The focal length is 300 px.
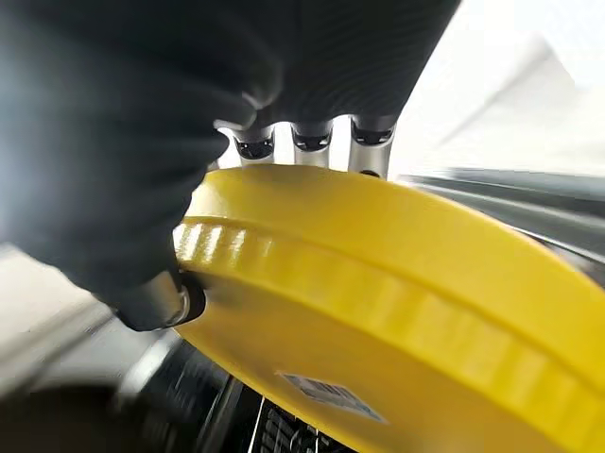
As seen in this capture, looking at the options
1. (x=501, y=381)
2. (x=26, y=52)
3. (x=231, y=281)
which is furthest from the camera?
(x=231, y=281)

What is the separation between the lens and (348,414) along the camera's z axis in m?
0.14

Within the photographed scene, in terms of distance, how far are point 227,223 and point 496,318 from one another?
0.07 metres

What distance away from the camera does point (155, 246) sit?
0.07 meters

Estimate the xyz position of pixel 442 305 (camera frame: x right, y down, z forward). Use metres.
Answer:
(0.033, 0.014, 0.065)

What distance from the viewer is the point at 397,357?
0.07 metres

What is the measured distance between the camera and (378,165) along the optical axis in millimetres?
130

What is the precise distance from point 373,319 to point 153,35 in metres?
0.07

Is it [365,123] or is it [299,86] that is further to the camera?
[365,123]

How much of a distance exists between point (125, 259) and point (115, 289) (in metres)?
0.01

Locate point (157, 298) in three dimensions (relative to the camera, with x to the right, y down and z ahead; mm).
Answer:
(-37, 16, 82)

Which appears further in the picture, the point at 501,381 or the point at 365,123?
the point at 365,123

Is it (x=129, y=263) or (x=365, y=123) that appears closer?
(x=129, y=263)

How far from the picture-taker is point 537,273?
6.8cm

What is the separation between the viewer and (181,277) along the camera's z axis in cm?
9.5

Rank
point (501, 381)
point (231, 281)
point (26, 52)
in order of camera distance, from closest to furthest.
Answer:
point (26, 52) → point (501, 381) → point (231, 281)

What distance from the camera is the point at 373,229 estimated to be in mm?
72

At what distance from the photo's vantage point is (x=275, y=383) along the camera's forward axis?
173 millimetres

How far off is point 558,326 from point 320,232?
0.06 m

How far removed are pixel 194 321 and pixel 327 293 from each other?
0.09 metres

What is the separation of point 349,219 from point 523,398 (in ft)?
0.17

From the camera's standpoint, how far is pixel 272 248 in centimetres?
7.9

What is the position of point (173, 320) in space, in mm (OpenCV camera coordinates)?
(-37, 25, 95)
